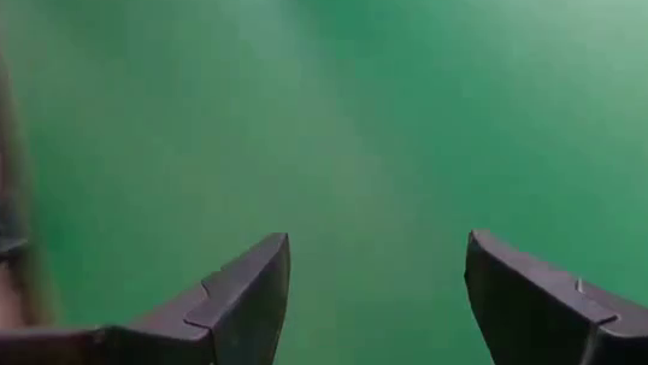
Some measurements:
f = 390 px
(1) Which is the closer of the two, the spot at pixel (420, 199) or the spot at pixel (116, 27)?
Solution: The spot at pixel (420, 199).
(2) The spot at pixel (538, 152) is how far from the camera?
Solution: 232 mm.
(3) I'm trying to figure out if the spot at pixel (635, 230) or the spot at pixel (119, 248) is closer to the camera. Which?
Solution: The spot at pixel (635, 230).
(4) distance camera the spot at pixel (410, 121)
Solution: 257 mm.
